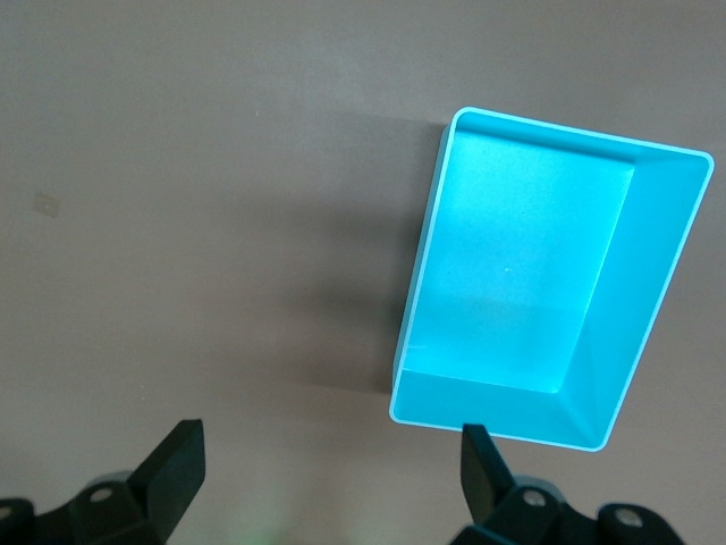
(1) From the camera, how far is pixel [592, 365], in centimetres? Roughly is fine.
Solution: ~51 cm
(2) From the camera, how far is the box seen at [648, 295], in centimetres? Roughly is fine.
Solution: ~44 cm
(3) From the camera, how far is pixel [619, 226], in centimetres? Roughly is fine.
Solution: ~50 cm
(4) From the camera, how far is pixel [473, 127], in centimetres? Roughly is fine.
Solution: ~46 cm
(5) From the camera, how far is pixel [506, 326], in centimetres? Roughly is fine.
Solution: ~54 cm
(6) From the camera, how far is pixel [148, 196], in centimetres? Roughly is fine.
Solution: ~50 cm
